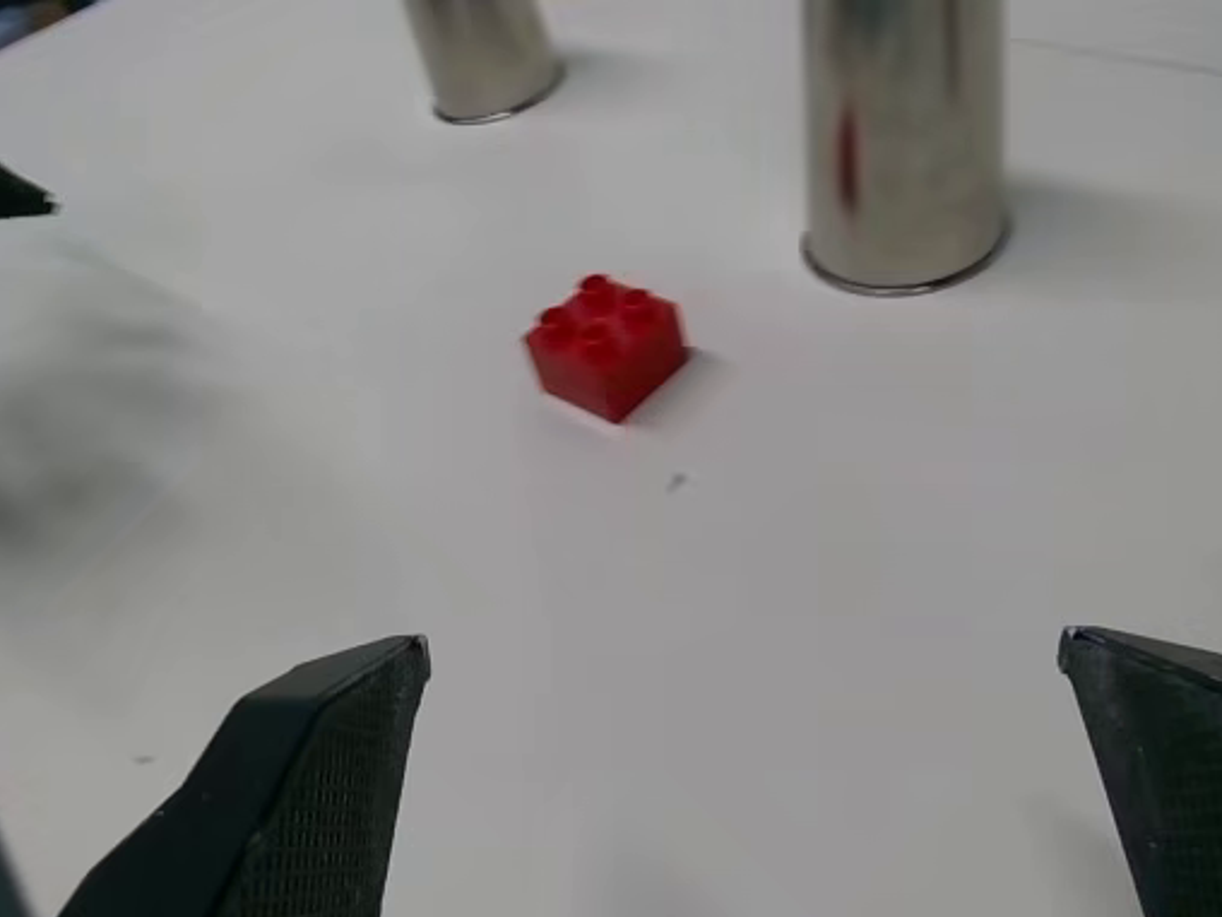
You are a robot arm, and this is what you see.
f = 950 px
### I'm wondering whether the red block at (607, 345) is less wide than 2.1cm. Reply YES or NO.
NO

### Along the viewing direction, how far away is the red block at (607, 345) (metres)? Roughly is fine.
roughly 0.24m

